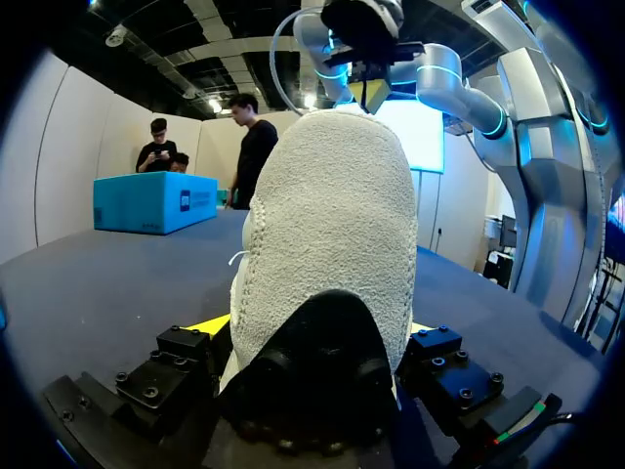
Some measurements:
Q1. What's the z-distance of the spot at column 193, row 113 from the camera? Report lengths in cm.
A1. 396.9

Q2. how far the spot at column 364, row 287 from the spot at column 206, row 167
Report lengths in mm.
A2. 2920

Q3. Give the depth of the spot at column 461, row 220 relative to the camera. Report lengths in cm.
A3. 212.2

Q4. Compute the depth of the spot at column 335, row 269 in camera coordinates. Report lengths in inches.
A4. 3.1

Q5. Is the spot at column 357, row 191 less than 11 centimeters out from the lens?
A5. Yes.

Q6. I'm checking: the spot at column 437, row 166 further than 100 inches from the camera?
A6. No.

